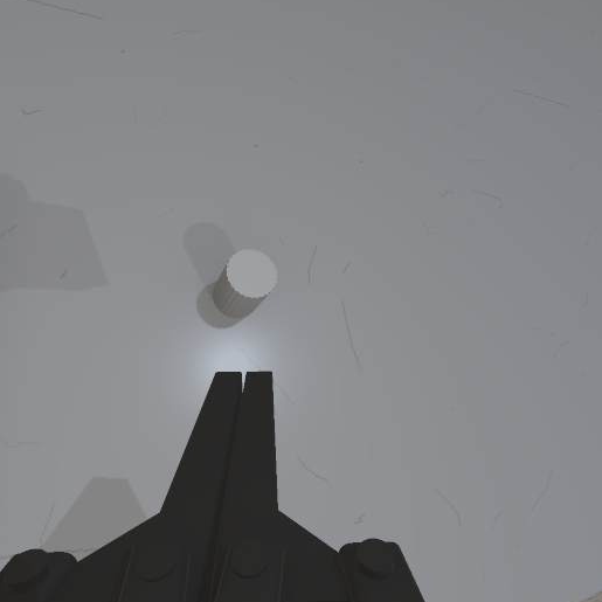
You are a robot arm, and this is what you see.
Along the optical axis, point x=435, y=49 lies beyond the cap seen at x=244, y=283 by 0.156 m.
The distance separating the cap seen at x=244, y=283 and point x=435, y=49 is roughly 0.275 m.
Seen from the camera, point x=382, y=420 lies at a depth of 0.221 m.
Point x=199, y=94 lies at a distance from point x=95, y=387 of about 0.165 m.
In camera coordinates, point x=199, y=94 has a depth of 0.244 m.
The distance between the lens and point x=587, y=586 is 0.234 m.
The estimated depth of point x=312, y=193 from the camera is 0.251 m.
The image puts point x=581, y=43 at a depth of 0.437 m.
